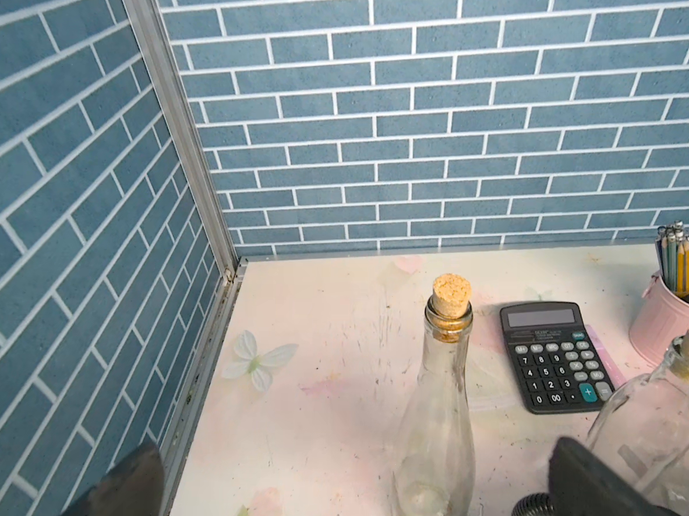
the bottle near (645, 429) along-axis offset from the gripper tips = 6in
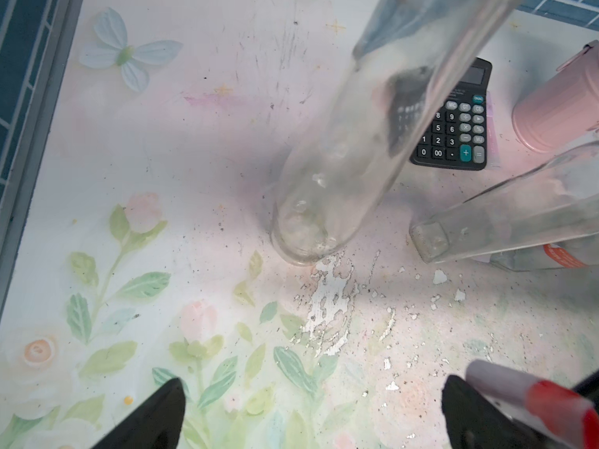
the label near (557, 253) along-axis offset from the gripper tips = 7in
